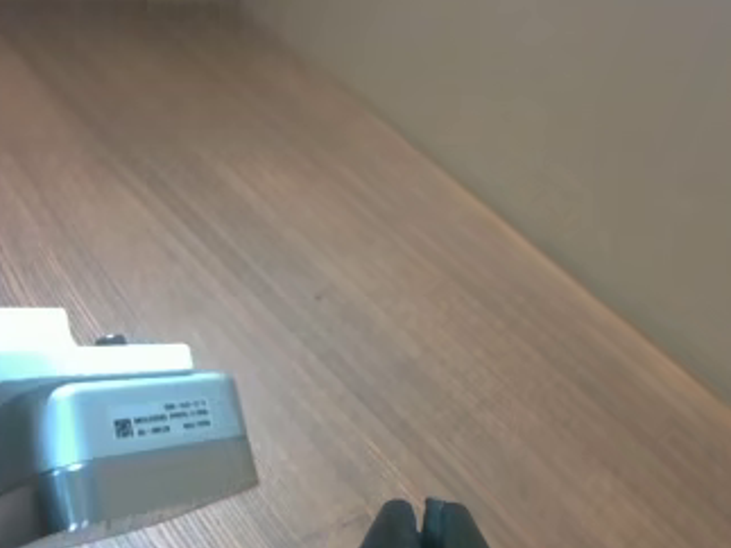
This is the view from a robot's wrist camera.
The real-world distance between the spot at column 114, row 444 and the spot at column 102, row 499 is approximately 0.9 cm.
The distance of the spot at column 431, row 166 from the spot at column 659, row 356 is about 26.7 cm.
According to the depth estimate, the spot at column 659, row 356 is 52.6 cm from the camera.
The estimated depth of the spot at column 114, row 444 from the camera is 12.6 cm.
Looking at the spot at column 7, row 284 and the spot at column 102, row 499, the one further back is the spot at column 7, row 284.
